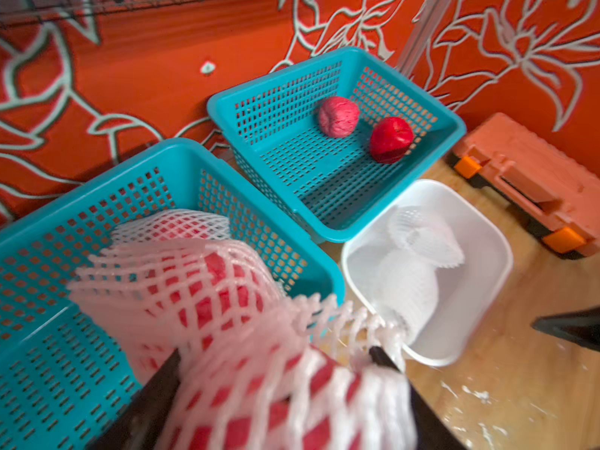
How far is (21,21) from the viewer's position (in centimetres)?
18.7

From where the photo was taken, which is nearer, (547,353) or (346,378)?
(346,378)

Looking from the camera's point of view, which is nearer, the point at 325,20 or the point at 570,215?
the point at 325,20

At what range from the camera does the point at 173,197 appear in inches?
12.72

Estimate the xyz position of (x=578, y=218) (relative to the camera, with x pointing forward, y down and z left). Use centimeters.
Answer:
(45.5, -1.1, -46.1)

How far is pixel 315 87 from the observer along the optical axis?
0.473 metres

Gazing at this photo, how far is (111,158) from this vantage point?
31.8cm

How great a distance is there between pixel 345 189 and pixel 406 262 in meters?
0.170

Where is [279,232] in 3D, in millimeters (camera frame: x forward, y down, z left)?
(276, 7, 24)

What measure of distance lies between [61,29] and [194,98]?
15.3 cm

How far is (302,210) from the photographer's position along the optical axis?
285mm

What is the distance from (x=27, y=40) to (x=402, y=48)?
2.427 ft

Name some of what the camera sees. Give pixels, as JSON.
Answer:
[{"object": "netted apple", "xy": [260, 404]}]

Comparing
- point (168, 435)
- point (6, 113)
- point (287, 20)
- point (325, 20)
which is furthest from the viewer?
point (325, 20)

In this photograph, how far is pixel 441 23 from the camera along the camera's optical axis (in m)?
0.621

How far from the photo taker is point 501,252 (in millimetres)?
381

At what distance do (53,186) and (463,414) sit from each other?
1.844 ft

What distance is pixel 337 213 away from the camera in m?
0.422
